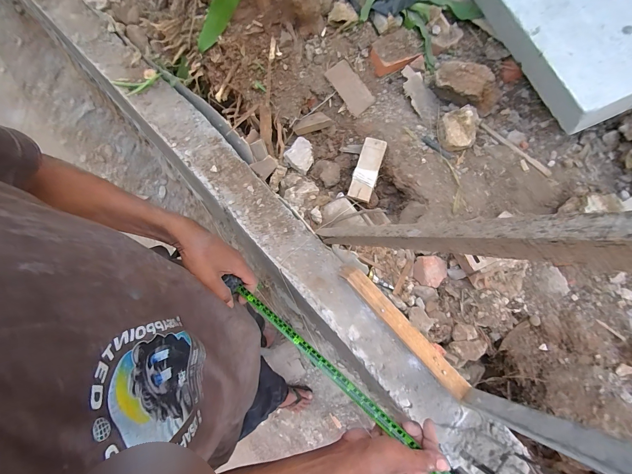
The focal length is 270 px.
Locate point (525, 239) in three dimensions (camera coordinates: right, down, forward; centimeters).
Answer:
(17.1, 0.2, 22.4)

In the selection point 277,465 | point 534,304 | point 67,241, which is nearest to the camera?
point 67,241

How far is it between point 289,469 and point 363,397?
134mm

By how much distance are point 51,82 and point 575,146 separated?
261.5 cm

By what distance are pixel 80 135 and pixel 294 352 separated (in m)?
1.765

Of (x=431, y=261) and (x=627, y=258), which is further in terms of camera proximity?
(x=431, y=261)

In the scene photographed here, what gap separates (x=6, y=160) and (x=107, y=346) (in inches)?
8.31

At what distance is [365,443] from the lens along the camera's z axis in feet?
1.214

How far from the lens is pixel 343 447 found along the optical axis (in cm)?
37.3

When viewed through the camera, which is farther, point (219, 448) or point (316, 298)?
point (316, 298)

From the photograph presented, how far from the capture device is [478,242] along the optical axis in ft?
0.883

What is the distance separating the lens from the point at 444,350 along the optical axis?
0.646 meters

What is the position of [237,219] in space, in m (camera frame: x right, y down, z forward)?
(-0.207, -0.047, 0.722)

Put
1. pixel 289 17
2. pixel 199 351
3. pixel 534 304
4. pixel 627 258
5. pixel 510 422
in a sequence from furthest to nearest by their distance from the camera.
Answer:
pixel 289 17, pixel 534 304, pixel 510 422, pixel 199 351, pixel 627 258

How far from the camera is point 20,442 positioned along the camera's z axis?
13.8 centimetres

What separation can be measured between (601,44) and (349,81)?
53.8cm

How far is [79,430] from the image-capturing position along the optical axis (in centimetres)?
16.2

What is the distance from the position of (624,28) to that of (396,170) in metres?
0.512

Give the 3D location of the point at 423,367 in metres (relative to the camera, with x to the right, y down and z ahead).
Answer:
(0.241, 0.291, 0.613)

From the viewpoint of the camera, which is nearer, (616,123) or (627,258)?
(627,258)

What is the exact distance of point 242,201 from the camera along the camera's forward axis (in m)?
0.742

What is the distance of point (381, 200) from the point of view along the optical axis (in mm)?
802

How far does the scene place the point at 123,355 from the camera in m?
0.202
